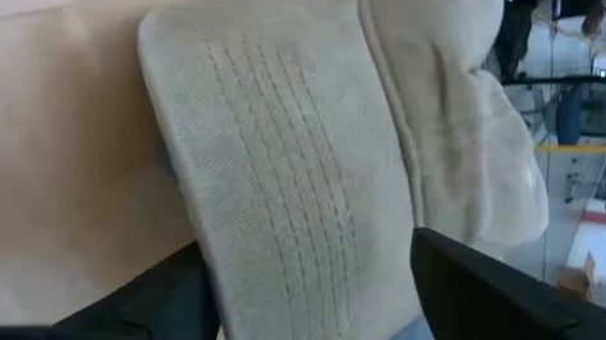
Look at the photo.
what is distance of the spot at (109, 136) to the camera
Answer in a sentence.
The estimated depth of the spot at (109, 136) from the camera is 12.8 cm.

Is the spot at (480, 300) in front of the spot at (358, 48), as seen from the camera? True or false?
True

What is the depth value of the spot at (252, 222)? Answer in a sentence.
The estimated depth of the spot at (252, 222) from the camera is 10.4 cm.

Work out how far the spot at (179, 275) is from the camera's viewpoint. Answer in a sentence.
From where the picture was taken, the spot at (179, 275) is about 7.3 cm away.

Of the spot at (418, 22) and the spot at (114, 211), which one is farther from the camera? Answer in a sentence.
Of the spot at (114, 211) and the spot at (418, 22), the more distant from the viewpoint is the spot at (418, 22).

The spot at (179, 275) and the spot at (109, 136): distance? Answer in a sentence.
The distance from the spot at (179, 275) to the spot at (109, 136) is 7.5 cm.

